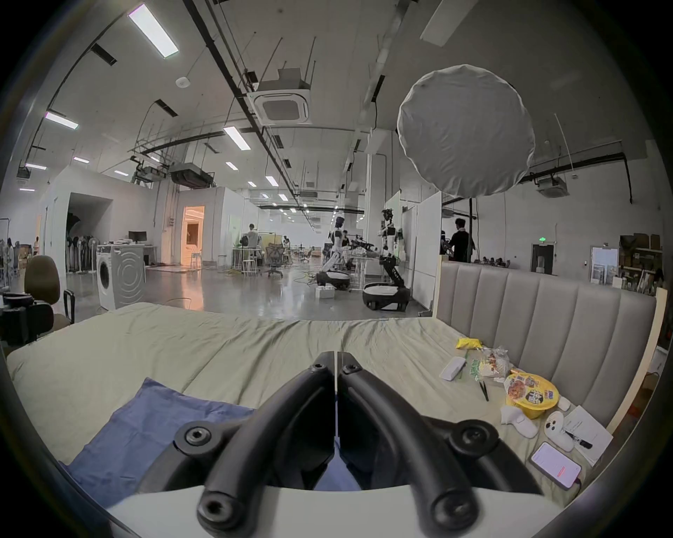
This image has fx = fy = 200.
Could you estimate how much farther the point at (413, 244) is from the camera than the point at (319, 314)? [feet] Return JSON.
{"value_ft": 2.8}
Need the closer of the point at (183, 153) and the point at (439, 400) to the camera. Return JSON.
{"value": "point at (439, 400)"}
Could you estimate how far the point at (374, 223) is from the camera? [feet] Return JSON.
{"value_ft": 19.4}
